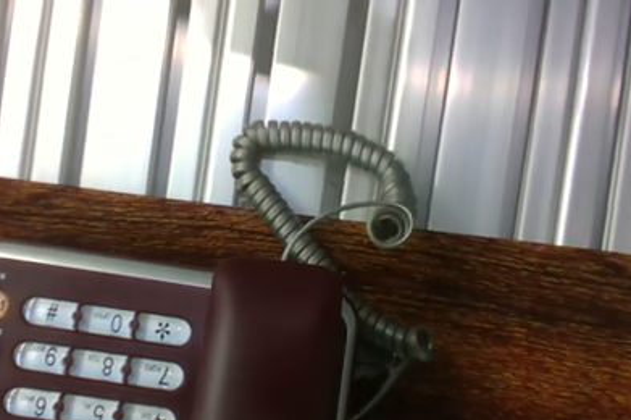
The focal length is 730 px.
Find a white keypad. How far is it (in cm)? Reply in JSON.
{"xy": [47, 312], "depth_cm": 29.8}
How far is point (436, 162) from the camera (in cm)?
32.6
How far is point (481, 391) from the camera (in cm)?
32.3
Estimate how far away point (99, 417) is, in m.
0.291
